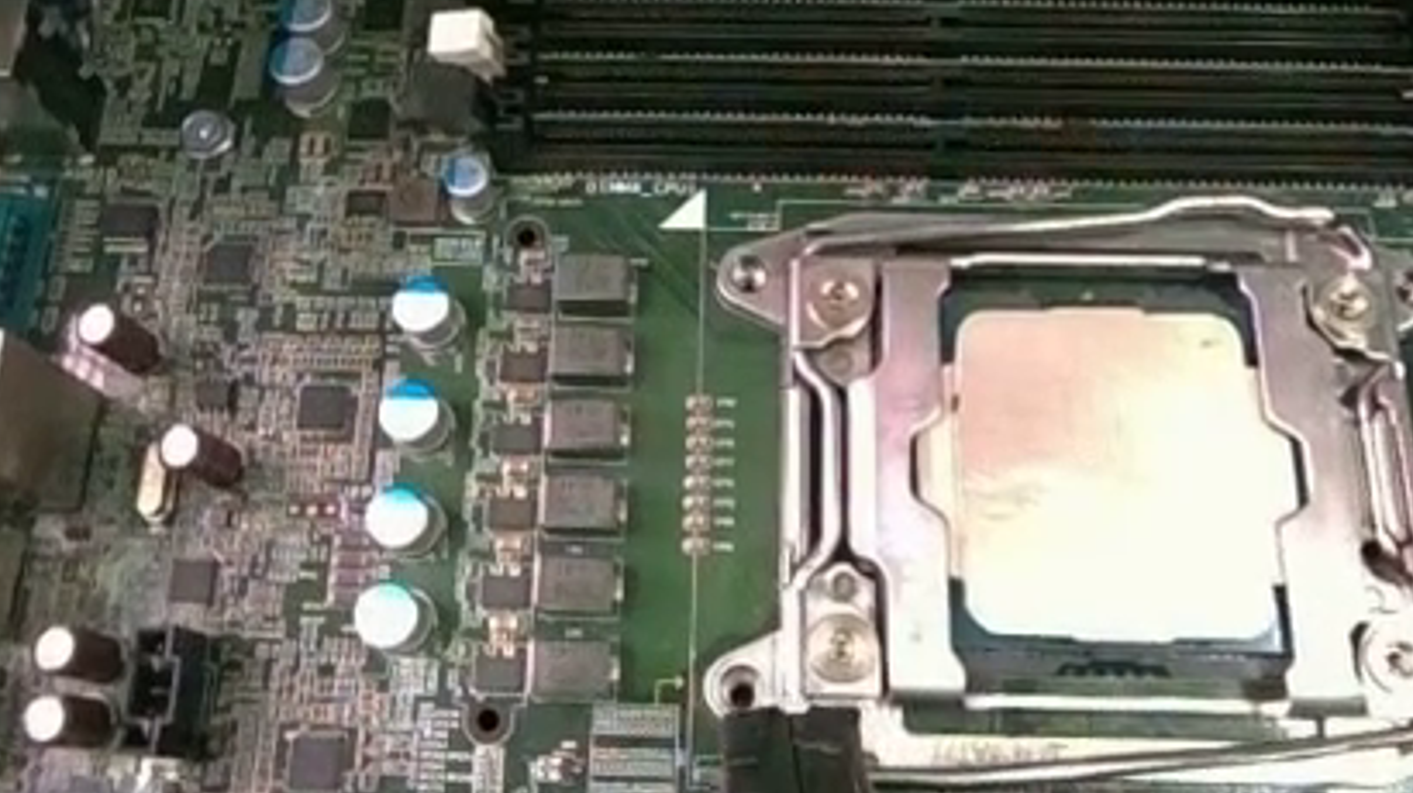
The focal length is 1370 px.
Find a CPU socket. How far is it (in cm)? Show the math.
Position in the image: (1104, 532)
Endpoints: (1109, 216), (1113, 774)
Size in the image = √((1113 - 1109)² + (774 - 216)²) = 558 px
True size ≈ 7.5 cm
Depth = focal length · true size / size in the image = 1370 · 7.5 / 558 = 18.4 cm
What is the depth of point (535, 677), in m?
0.17
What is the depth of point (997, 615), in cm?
17.2
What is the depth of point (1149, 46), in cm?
20.5
